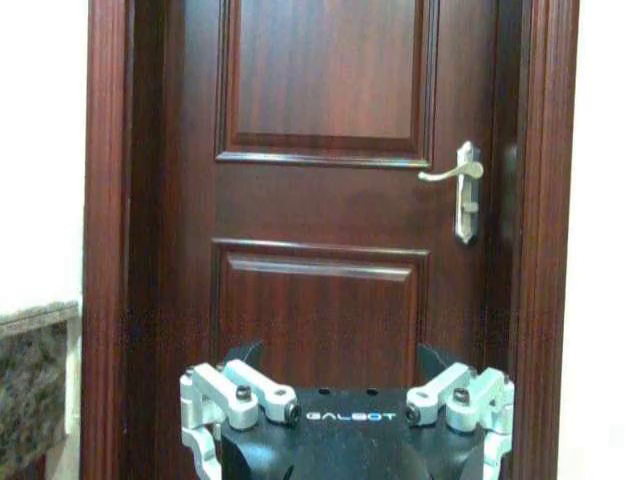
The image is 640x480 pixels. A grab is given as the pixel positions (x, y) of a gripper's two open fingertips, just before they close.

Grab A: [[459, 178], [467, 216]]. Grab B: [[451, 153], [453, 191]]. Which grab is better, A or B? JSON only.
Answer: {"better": "B", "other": "finger_hits_object"}

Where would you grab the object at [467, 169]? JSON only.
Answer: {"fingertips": [[445, 166], [446, 187]]}

